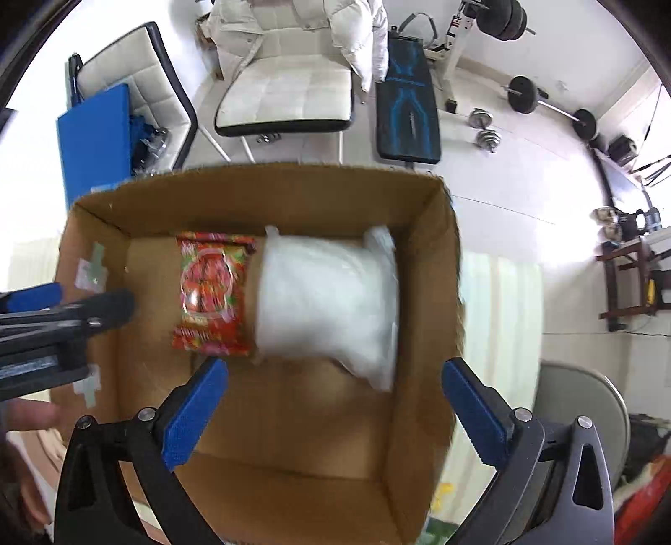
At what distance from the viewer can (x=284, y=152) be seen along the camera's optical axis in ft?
3.388

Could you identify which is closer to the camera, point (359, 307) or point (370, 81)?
point (359, 307)

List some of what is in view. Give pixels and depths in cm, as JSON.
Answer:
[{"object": "white bag", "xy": [327, 302], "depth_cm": 16.7}, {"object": "box", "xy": [424, 419], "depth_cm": 13.9}, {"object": "snack bag", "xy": [211, 293], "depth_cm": 19.7}]

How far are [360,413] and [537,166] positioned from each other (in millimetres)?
1651

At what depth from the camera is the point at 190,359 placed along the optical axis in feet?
0.706

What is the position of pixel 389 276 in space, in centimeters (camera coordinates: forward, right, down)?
(17.8, 3.8, -0.6)

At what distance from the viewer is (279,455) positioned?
0.201 meters

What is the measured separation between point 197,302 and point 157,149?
73.8 centimetres

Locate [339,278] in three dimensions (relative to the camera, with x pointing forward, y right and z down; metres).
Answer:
(0.171, 0.003, -0.004)

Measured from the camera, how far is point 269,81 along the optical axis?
2.070 feet

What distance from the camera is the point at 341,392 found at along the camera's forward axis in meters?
0.212

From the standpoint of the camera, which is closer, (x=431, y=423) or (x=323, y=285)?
(x=431, y=423)

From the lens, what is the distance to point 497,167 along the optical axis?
1.035m

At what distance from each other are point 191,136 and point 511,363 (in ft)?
3.170

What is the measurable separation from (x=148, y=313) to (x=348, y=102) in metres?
0.704

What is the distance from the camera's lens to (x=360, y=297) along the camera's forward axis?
0.556ft

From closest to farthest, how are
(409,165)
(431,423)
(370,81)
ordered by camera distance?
(431,423) < (370,81) < (409,165)

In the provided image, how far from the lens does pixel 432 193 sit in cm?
14.3
